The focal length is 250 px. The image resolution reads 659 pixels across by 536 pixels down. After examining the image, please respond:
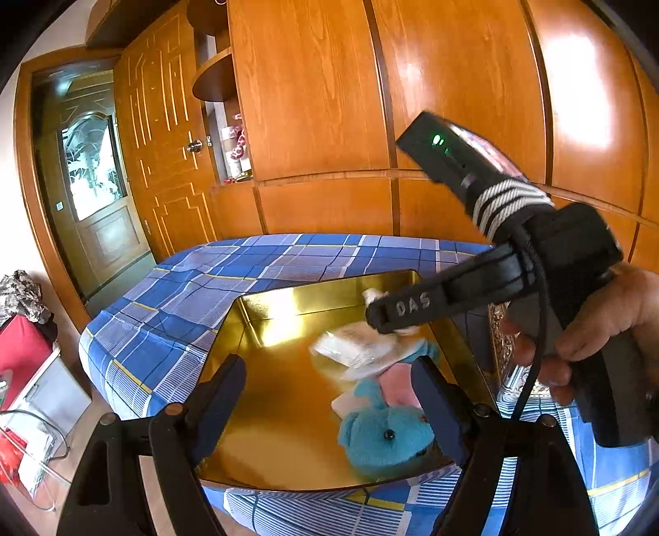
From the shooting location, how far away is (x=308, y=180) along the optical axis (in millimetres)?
615

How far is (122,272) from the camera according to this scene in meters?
2.55

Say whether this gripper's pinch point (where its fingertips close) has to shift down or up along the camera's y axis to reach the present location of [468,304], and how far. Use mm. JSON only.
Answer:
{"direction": "up", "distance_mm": 28}

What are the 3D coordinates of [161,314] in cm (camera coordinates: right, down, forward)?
(-35.1, 5.6, 45.2)

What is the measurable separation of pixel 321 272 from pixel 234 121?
3.576 ft

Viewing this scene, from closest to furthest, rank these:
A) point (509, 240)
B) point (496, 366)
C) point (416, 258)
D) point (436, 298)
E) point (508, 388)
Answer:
point (509, 240) → point (436, 298) → point (508, 388) → point (496, 366) → point (416, 258)

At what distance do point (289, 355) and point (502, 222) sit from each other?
300mm

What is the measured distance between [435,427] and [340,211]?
0.61 metres

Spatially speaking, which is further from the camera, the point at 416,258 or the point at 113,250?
the point at 113,250

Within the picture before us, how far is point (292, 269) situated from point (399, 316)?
419 millimetres

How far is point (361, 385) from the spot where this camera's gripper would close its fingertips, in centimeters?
11.2

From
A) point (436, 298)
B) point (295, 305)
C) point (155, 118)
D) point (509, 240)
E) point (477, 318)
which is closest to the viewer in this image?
point (509, 240)

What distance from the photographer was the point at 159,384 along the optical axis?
11.60 inches

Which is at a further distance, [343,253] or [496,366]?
[343,253]

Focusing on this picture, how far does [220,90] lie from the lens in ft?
2.52

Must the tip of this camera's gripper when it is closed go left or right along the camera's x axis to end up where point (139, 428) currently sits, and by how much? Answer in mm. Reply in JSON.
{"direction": "left", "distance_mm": 57}

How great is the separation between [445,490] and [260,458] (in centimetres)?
18.0

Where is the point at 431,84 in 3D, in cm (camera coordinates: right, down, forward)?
(22.3, -43.5, 37.5)

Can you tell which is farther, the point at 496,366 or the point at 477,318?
the point at 477,318

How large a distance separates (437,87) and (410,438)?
607mm

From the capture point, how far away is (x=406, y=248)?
0.53 metres

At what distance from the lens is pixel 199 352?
345 millimetres

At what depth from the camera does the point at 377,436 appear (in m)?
0.16

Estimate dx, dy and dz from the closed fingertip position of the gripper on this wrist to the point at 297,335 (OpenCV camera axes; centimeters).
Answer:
(-4.2, 3.3, 22.8)

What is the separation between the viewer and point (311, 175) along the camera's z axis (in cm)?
60.6

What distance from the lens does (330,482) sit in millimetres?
181

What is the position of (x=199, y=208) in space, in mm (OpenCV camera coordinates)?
(-741, -465, 1288)
